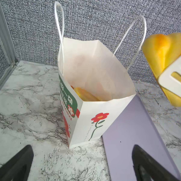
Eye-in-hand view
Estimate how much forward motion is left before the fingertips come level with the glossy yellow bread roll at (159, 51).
Something like 5.6 cm.

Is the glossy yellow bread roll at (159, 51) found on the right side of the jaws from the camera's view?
yes

